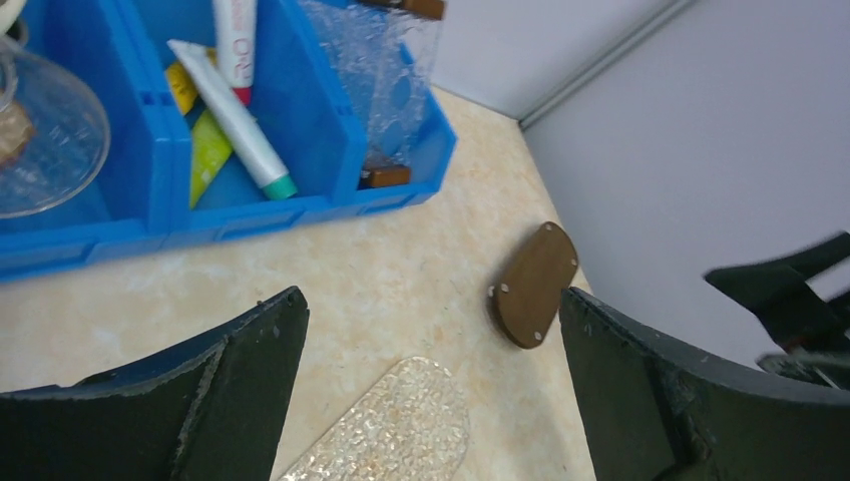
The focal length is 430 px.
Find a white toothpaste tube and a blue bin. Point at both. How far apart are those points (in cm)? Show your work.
White toothpaste tube: pixel (238, 55), depth ≈ 40.3 cm
Blue bin: pixel (128, 217), depth ≈ 29.3 cm
Offset across the image ≈ 16.0 cm
Depth offset = 40.3 − 29.3 = 11.0 cm
Straight-line distance = √(offset across the image² + depth offset²) = √(16.0² + 11.0²) = 19.4 cm
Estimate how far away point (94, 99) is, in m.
0.223
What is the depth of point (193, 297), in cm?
33.5
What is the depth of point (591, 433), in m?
0.118
